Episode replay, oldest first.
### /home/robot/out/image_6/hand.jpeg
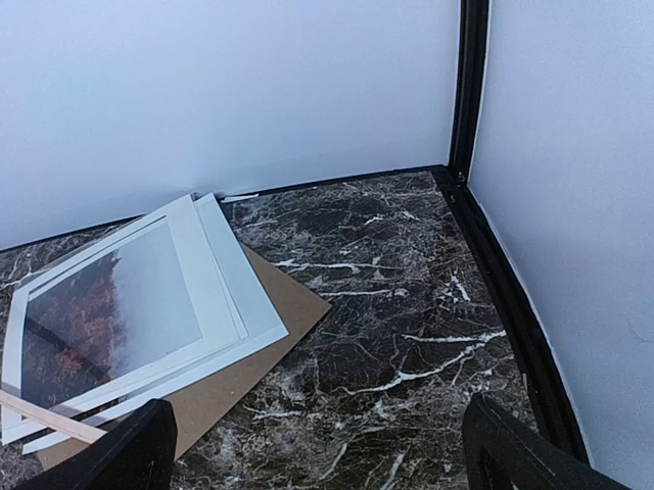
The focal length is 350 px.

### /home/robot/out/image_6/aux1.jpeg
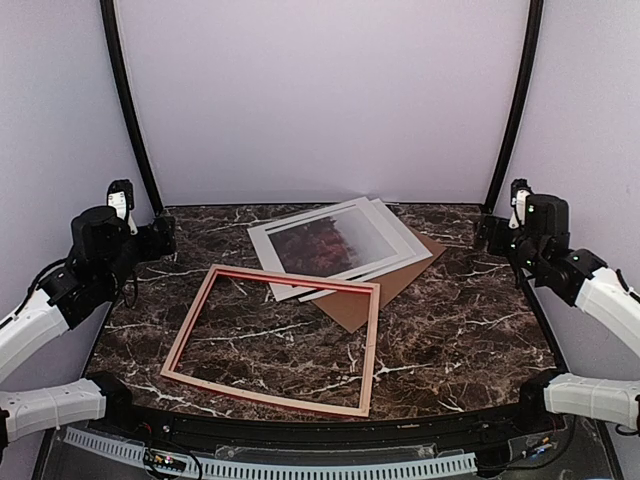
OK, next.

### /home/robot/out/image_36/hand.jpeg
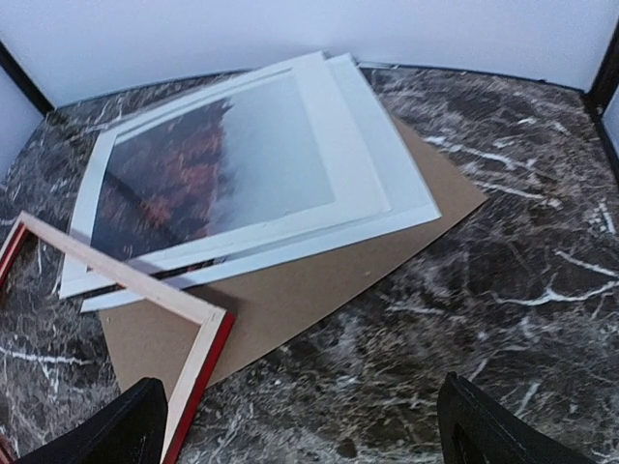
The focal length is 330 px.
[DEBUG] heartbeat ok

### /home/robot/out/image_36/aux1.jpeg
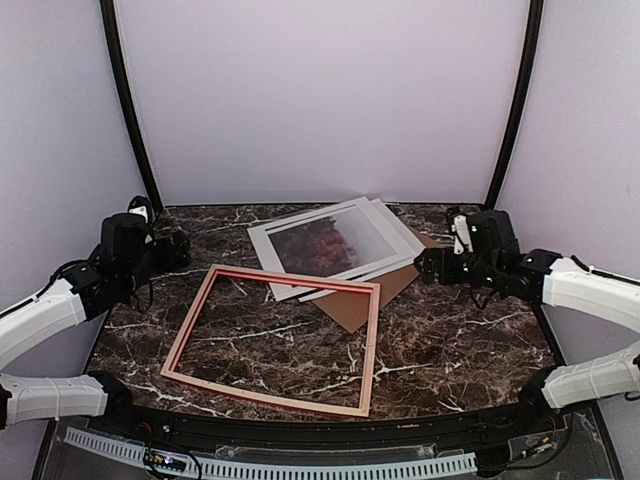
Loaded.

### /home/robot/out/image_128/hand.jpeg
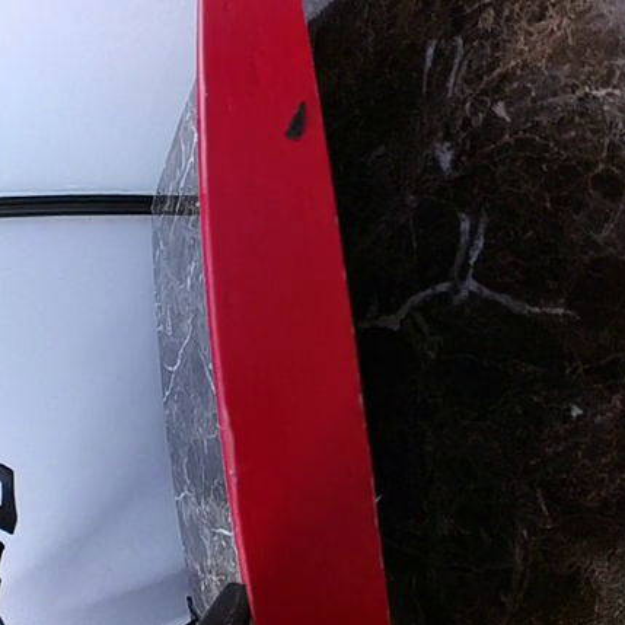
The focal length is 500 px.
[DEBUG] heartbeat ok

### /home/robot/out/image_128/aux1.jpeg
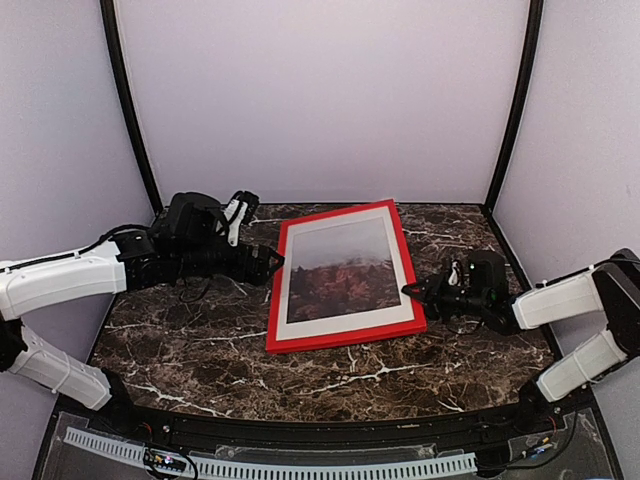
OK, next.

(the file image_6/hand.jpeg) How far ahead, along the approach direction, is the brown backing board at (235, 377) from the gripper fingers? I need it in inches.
Around 7.5 inches
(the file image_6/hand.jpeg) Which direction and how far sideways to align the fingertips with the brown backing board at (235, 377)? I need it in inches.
3.5 inches left
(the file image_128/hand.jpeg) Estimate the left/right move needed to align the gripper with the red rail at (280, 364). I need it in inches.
0.3 inches left
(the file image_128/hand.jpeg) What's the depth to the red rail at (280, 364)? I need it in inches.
Around 3.1 inches
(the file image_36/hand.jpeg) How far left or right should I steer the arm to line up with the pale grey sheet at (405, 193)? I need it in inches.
4.0 inches right
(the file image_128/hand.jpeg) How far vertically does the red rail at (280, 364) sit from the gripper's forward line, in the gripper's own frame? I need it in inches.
2.0 inches up
